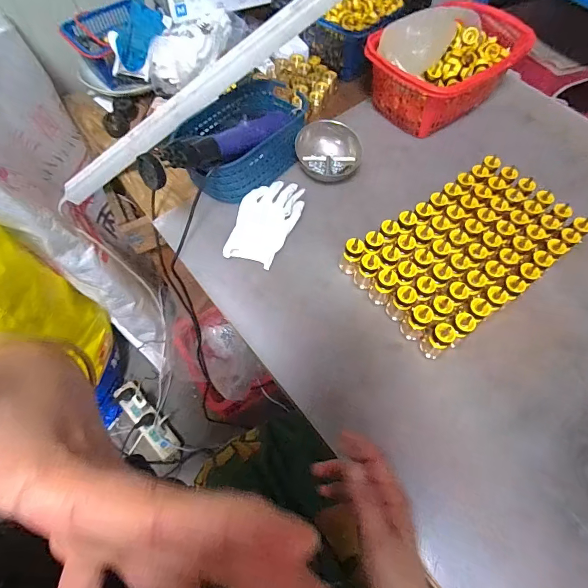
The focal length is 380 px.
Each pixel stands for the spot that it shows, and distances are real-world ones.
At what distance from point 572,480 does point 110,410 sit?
3.335 ft

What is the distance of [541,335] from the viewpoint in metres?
0.514

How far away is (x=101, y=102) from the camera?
2.478 feet

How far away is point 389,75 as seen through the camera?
62.7 cm

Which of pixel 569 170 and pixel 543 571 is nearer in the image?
pixel 543 571

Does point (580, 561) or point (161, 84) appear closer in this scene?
point (580, 561)

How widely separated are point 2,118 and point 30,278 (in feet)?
0.930

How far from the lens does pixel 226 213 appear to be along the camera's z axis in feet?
1.939

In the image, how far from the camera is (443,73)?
0.651m

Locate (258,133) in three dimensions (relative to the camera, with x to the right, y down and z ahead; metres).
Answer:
(-0.052, -0.241, 0.559)

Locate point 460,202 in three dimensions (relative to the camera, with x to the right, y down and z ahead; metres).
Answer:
(0.258, -0.143, 0.583)

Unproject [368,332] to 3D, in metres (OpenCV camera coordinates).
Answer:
(0.104, 0.052, 0.534)

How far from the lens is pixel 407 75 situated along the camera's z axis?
1.963 ft

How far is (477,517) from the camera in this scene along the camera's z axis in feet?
1.428

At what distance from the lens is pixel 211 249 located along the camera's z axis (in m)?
0.563

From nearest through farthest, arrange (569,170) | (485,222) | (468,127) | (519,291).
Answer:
(519,291), (485,222), (569,170), (468,127)

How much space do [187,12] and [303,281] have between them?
21.76 inches

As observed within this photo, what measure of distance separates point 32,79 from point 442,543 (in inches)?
37.58

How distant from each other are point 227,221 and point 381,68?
37.5cm

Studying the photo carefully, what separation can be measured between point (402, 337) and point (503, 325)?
0.450ft

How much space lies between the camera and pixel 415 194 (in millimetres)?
638

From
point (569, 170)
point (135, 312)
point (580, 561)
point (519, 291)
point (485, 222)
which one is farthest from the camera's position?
point (135, 312)

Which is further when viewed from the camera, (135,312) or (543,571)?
(135,312)
